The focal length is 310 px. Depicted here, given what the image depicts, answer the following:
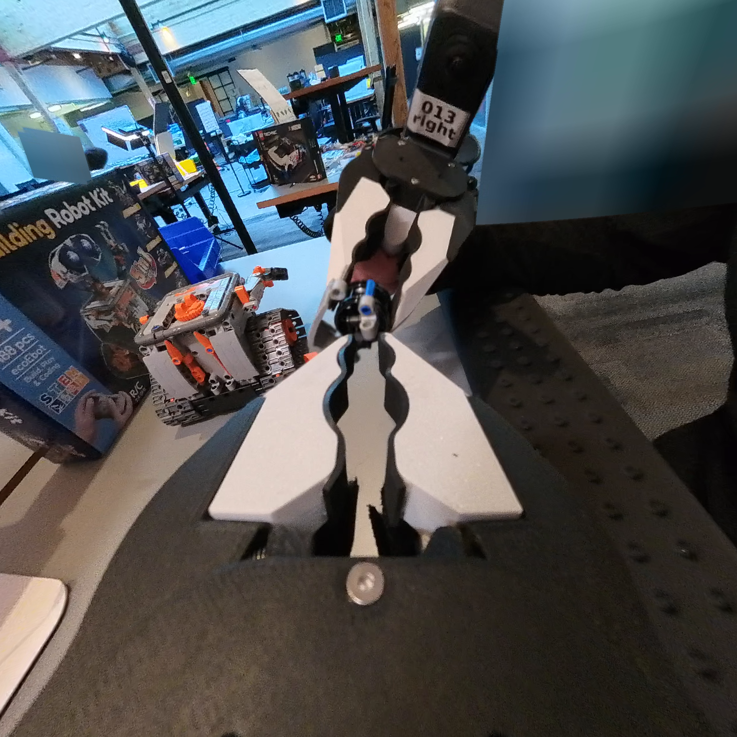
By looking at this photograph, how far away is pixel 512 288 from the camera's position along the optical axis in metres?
0.362

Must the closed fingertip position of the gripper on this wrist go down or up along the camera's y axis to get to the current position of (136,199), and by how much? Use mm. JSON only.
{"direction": "up", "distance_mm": 230}

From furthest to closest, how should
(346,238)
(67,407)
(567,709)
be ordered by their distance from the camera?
(67,407)
(346,238)
(567,709)

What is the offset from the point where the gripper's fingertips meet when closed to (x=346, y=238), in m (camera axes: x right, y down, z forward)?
(-0.013, -0.063, 0.034)

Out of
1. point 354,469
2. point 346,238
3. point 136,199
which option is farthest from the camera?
point 136,199

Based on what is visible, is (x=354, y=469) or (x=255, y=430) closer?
(x=255, y=430)

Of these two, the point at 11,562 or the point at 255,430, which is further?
the point at 11,562

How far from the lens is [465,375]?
308 mm

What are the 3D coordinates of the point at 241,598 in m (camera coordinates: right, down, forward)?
(-0.020, 0.035, 0.047)

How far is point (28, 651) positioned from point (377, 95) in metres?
5.949

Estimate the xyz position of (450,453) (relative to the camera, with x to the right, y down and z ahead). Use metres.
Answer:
(0.020, 0.021, 0.076)

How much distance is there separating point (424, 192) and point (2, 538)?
0.488 meters

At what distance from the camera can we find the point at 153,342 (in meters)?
0.277

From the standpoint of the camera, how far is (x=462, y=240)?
20.7 cm

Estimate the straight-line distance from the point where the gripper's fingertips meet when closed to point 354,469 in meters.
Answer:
0.150

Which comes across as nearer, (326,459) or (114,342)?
(326,459)

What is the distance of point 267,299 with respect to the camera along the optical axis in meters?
0.533

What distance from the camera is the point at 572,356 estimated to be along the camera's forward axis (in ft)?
0.889

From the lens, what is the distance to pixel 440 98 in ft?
0.657

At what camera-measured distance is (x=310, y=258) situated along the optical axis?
0.621m

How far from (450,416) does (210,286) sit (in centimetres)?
31.3

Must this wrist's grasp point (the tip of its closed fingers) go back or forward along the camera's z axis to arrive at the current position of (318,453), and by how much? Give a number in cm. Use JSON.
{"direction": "back", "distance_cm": 7.6}

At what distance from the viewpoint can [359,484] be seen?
9.87 inches

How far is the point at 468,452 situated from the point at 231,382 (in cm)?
29.0

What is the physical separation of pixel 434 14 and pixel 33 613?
474 mm

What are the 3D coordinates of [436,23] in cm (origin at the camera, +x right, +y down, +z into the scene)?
(3.6, -18.4, 16.5)

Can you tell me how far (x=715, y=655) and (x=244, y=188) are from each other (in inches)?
226.16
